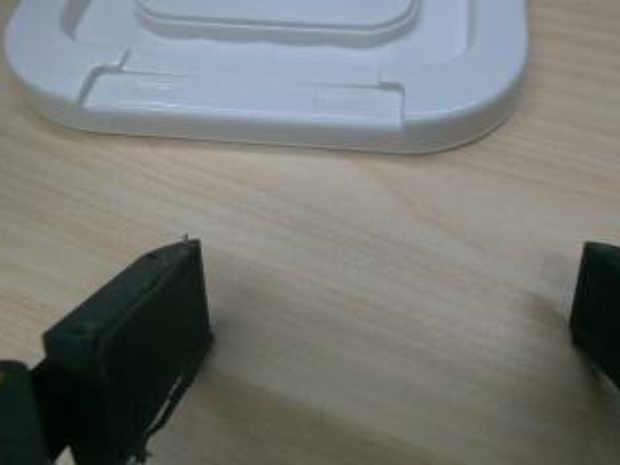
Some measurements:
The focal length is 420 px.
| distance camera to the point at 132,155 | 13.1 cm |
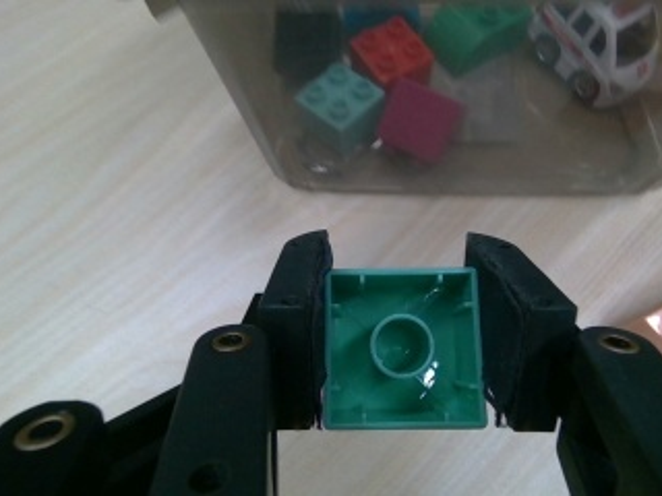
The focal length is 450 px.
| distance camera to the point at 594,412 | 6.1 cm |
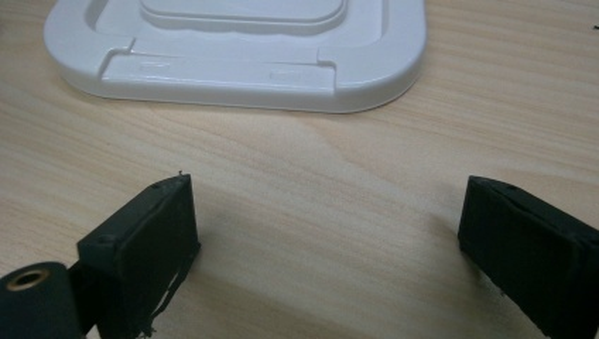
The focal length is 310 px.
| distance camera to the point at 555,187 | 10.9 cm |
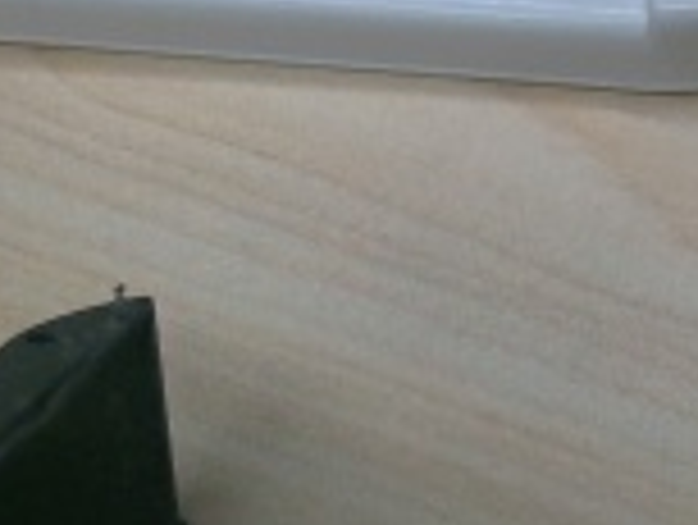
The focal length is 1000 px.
| distance camera to the point at 682,317 | 10.5 cm |
